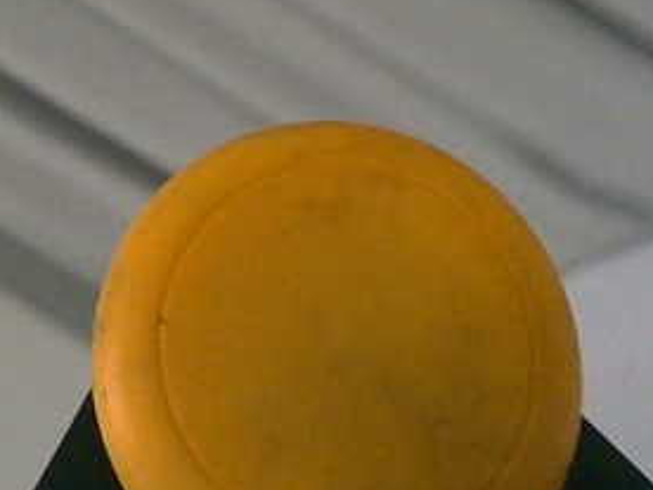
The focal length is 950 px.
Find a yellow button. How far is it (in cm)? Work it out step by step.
Pixel: (337, 363)
Endpoints: (95, 371), (578, 371)
Span in the image = 578 - 95 = 483 px
Actual span ≈ 3.6 cm
Depth = focal length × actual span / span in the image = 950 × 3.6 / 483 = 7.1 cm
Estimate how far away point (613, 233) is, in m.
0.583
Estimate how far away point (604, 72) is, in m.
0.466
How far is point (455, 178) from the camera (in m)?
0.074
